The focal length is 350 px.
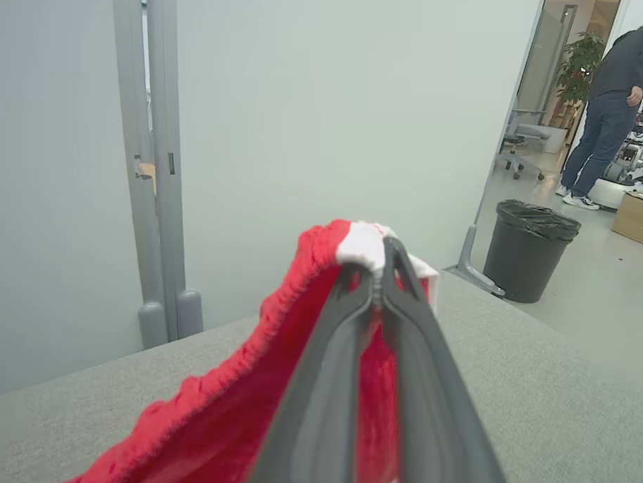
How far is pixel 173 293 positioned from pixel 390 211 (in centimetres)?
54.2

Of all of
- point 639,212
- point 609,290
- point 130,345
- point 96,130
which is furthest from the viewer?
point 639,212

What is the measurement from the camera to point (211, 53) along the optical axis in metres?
0.54

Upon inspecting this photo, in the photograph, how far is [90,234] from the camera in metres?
0.56

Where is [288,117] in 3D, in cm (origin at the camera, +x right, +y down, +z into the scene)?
(-6.1, -23.3, 65.3)

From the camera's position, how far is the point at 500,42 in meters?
0.88

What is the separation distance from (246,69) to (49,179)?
0.32 metres

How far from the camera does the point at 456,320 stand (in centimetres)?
47.3

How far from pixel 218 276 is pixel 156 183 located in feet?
0.72

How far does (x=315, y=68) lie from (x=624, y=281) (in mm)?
1924

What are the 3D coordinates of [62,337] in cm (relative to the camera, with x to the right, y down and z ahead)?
(-40.7, 15.2, 59.3)

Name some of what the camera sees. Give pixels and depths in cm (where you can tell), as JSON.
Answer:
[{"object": "black bin", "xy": [528, 249], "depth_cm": 109.9}, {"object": "shorts", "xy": [224, 412]}]

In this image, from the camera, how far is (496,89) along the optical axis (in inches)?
37.28

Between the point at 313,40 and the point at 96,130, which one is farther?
the point at 313,40

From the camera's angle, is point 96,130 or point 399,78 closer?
point 96,130

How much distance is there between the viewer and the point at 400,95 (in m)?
0.77

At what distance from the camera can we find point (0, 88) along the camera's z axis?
1.413ft

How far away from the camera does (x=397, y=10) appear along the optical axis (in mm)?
675
